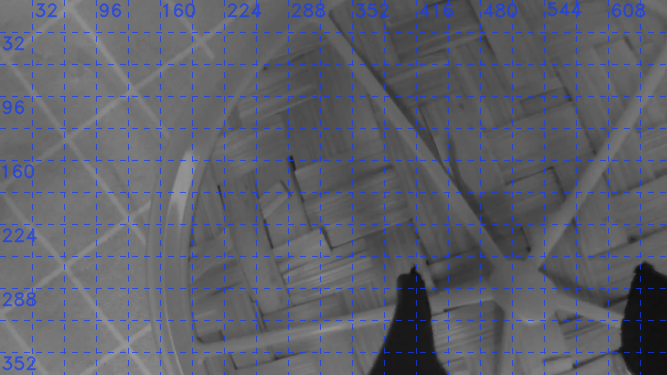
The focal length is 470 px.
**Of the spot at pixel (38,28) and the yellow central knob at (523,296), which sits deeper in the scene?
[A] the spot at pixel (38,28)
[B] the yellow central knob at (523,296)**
[A]

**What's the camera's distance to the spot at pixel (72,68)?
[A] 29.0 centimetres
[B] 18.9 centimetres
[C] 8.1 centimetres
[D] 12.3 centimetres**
[B]

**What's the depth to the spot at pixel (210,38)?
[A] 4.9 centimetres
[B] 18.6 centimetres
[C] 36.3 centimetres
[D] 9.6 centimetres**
[B]

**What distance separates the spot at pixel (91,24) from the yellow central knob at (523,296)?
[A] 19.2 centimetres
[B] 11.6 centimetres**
[A]

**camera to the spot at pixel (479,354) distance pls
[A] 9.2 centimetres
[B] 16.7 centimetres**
[B]

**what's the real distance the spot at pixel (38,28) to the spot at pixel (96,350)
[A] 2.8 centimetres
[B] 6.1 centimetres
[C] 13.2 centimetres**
[C]

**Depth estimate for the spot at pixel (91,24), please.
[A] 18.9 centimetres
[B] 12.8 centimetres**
[A]

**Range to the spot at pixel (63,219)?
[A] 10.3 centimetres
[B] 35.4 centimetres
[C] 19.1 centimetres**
[C]

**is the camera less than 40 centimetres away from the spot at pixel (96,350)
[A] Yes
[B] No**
[A]

